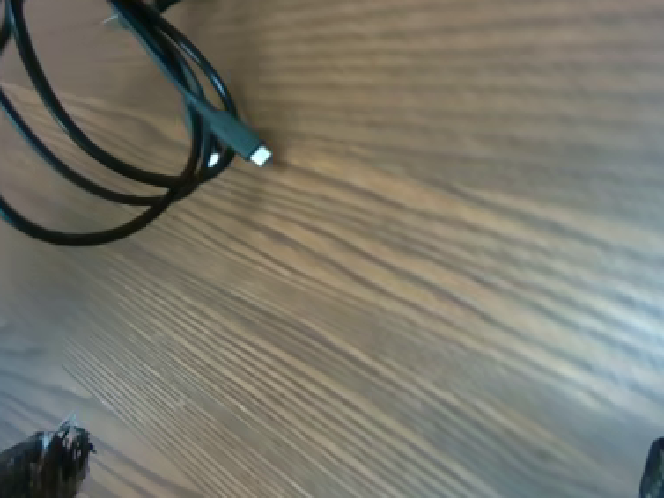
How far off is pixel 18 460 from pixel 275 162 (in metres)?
0.195

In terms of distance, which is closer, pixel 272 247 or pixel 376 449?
pixel 376 449

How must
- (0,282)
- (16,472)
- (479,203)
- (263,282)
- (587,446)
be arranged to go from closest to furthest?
1. (16,472)
2. (587,446)
3. (479,203)
4. (263,282)
5. (0,282)

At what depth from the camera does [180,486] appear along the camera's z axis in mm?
272

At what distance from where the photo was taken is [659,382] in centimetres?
15.3

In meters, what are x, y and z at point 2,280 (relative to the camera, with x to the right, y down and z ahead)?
(-0.237, 0.023, 0.425)

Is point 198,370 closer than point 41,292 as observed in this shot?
Yes

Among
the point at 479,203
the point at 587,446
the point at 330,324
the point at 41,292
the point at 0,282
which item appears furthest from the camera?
the point at 0,282

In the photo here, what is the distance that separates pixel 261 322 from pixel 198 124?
0.098 m

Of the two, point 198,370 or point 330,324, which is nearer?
point 330,324

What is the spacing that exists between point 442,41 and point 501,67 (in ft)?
0.094

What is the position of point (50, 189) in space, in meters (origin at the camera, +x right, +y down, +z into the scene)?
(-0.190, -0.041, 0.398)

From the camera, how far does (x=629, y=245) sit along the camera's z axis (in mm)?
163

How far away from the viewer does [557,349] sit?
17.2 cm

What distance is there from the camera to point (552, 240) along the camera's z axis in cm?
17.8

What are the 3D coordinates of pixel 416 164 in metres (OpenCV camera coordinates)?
(0.032, -0.032, 0.215)

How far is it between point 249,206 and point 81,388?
6.35 inches

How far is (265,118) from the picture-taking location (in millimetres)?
272

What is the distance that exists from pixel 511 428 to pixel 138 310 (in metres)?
0.213

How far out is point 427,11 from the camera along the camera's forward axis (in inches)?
8.75

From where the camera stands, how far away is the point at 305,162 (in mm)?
251

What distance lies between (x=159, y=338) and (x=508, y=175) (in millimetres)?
196

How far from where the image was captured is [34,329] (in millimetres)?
384
